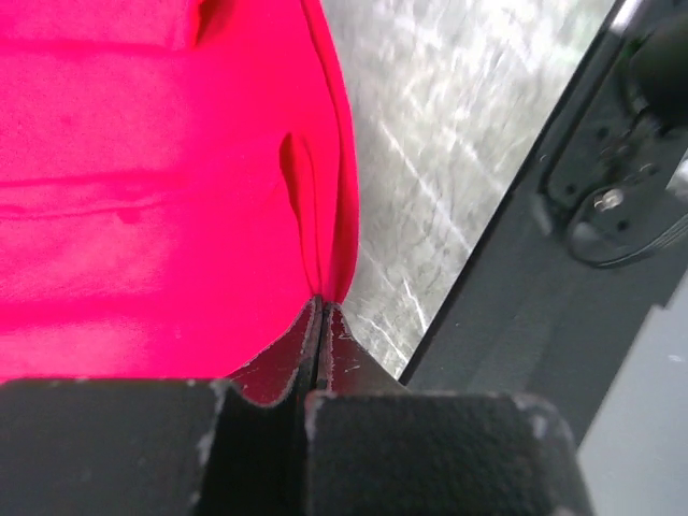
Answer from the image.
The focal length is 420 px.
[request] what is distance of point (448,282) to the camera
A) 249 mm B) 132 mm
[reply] A
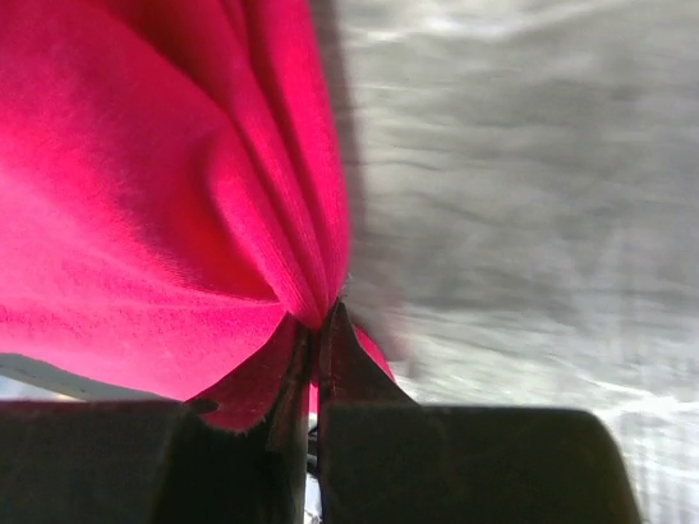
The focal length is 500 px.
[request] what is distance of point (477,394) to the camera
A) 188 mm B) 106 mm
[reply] A
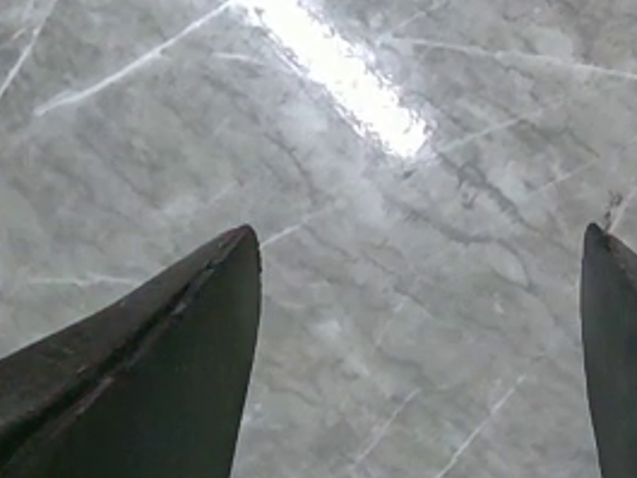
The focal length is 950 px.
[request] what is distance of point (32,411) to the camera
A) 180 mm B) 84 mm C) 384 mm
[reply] B
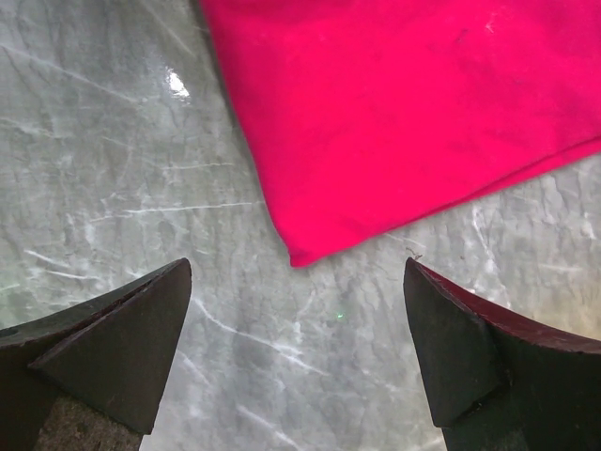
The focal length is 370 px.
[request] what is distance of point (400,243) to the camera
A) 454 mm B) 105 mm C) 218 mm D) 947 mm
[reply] C
